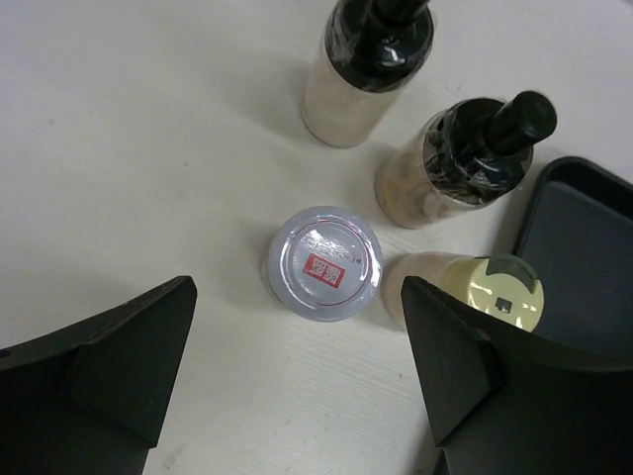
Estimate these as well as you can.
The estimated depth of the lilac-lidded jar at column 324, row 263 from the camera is 202 mm.
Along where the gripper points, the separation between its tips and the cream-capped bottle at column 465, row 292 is 27 mm.
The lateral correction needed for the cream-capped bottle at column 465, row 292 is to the right.
